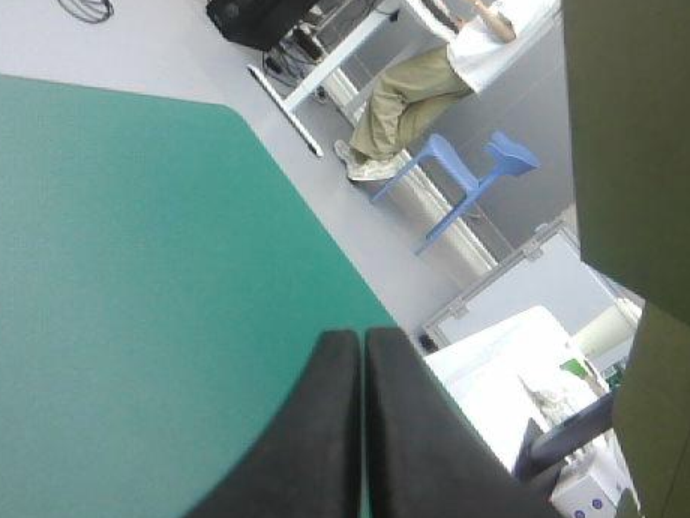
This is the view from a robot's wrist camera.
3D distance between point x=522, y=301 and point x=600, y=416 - 128.7 cm
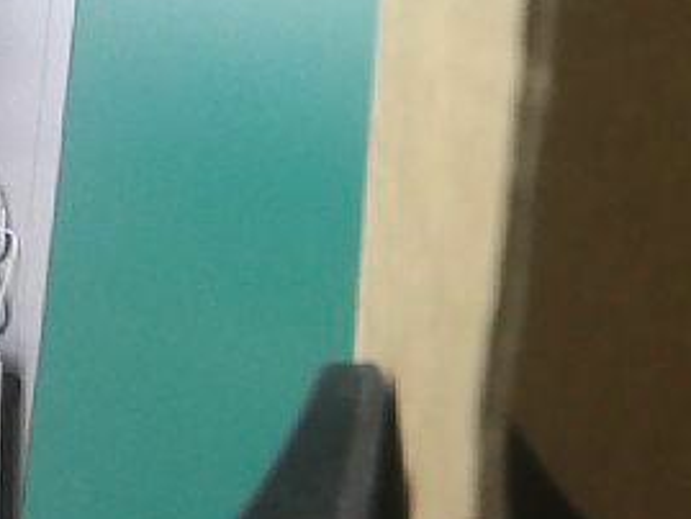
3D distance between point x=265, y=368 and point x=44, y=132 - 209.2 cm
